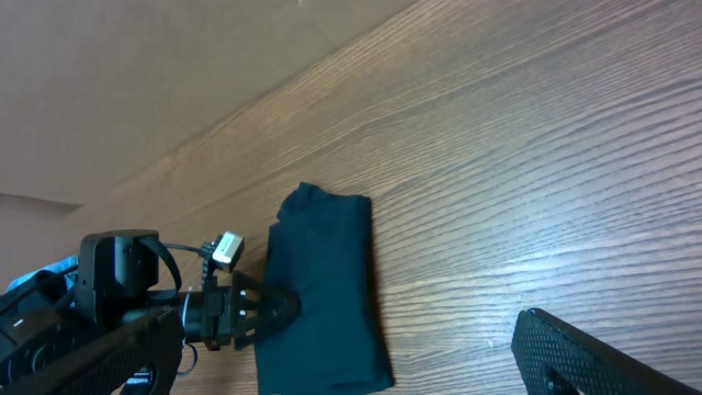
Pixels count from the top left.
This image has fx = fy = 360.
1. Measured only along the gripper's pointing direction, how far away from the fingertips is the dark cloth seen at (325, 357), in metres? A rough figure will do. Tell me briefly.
0.21 m forward.
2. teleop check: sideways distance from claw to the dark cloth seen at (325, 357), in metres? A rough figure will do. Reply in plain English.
0.03 m left to line up with the dark cloth seen at (325, 357).
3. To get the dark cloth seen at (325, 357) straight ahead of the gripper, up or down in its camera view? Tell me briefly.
Should be down.
